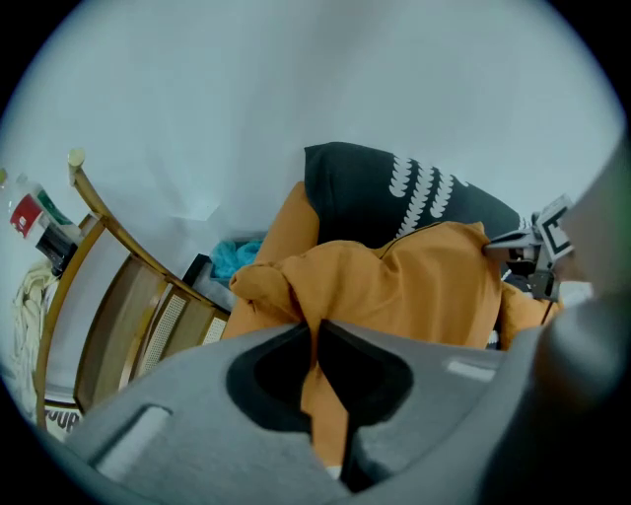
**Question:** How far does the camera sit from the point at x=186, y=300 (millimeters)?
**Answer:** 674 millimeters

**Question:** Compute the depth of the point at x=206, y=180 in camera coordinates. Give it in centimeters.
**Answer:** 44.1 centimeters

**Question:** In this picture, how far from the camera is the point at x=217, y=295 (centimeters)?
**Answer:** 77.7 centimeters

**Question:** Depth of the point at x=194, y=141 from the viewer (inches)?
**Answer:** 12.8 inches

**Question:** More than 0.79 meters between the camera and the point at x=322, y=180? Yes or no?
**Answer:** No

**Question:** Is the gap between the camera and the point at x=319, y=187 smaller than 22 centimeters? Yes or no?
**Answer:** No

